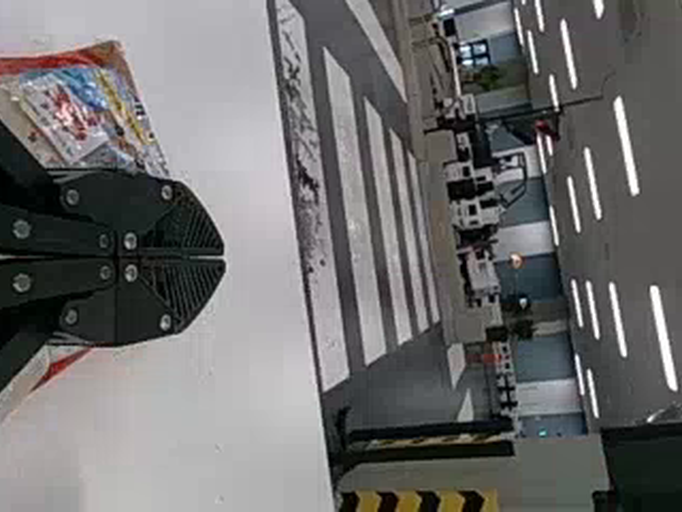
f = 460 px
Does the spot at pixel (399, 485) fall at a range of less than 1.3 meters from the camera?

No

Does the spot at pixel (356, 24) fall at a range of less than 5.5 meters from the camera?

Yes

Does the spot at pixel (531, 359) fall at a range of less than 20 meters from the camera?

Yes

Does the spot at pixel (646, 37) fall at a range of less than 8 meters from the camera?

Yes

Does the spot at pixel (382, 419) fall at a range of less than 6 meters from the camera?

Yes

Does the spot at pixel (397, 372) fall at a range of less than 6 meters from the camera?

Yes

